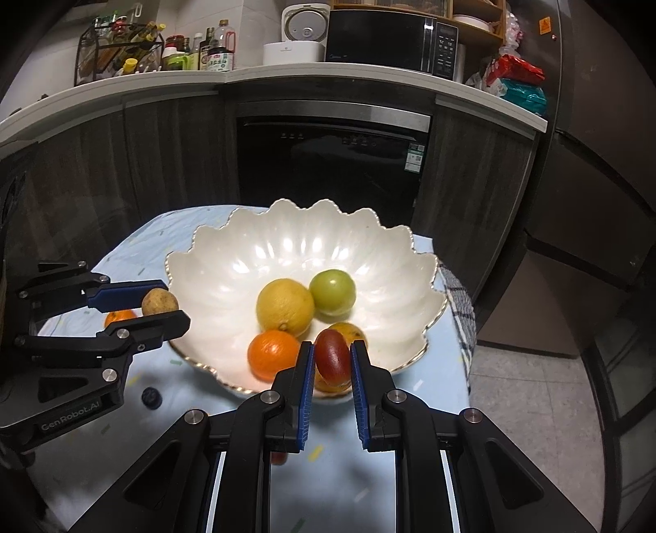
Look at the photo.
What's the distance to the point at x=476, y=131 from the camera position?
51.8 centimeters from the camera.
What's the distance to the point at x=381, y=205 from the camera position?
74.1 centimeters from the camera.
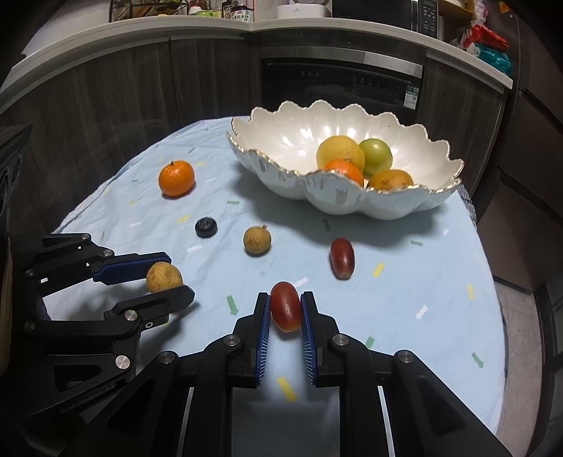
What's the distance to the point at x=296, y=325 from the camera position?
11.2 centimeters from the camera.
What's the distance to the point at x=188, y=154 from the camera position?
32.0 centimeters from the camera.
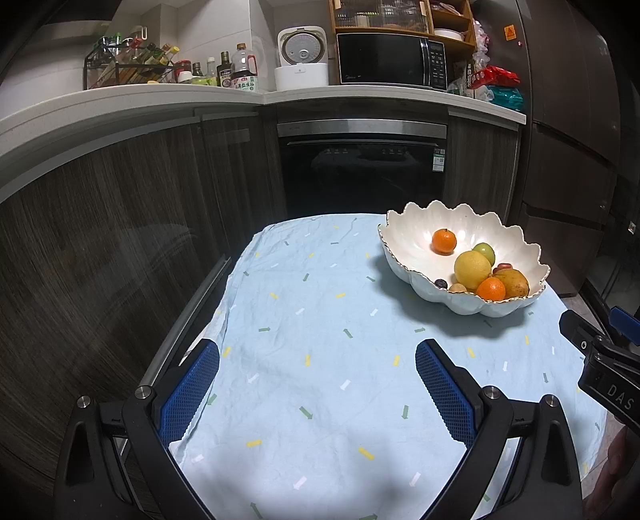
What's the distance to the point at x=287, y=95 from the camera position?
63.7 centimeters from the camera.
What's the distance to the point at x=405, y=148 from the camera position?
72.4 centimeters from the camera.
